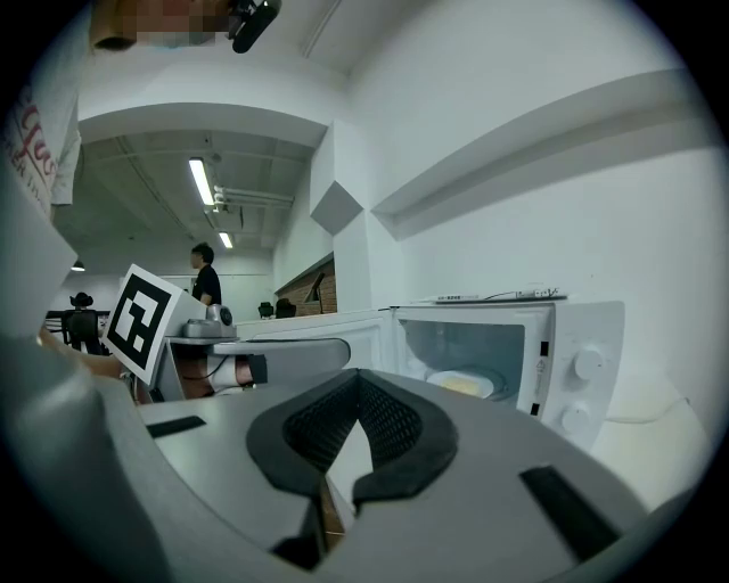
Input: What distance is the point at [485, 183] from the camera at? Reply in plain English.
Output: Maybe 19.6 inches.
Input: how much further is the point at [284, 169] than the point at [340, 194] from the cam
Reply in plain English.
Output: The gap is 57.5 inches.
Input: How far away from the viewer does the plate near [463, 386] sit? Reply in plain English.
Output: About 13.3 inches.
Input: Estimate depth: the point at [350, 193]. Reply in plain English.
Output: That's 31.0 inches.
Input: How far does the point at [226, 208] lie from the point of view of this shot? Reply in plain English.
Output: Somewhere near 99.4 inches.
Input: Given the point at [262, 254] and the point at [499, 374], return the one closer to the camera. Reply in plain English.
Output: It looks like the point at [499, 374] is nearer.
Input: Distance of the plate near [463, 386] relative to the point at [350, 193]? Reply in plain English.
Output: The distance is about 34.9 inches.
